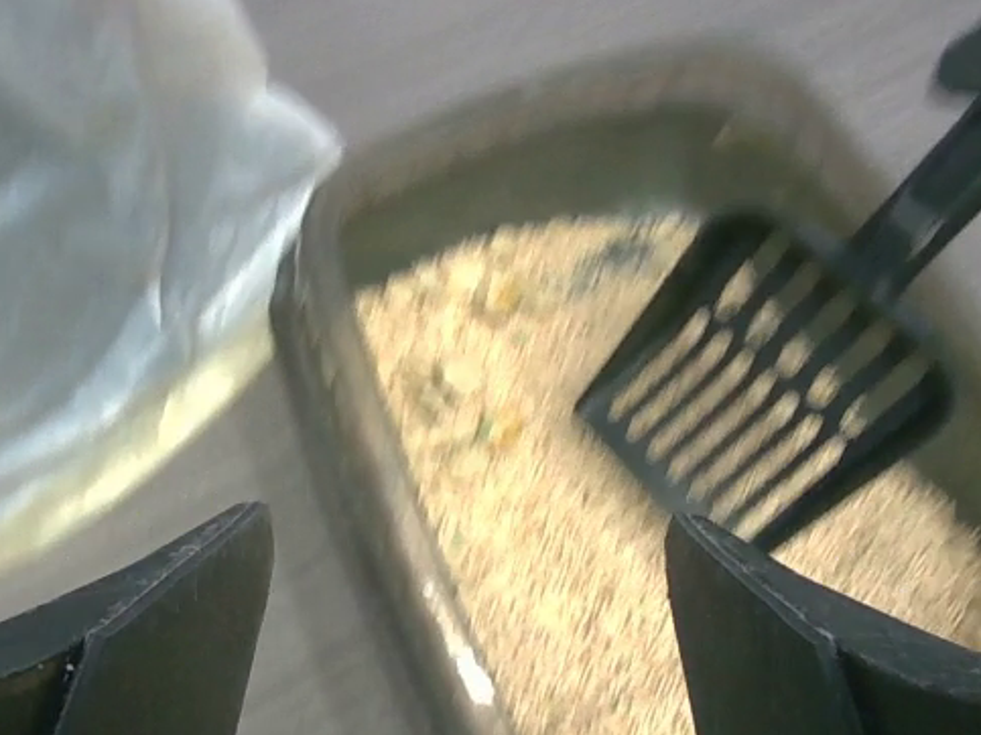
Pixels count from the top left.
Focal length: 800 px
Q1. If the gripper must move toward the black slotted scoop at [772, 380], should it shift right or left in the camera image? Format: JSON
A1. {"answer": "right"}

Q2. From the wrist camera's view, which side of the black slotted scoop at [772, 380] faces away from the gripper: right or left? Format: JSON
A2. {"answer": "right"}

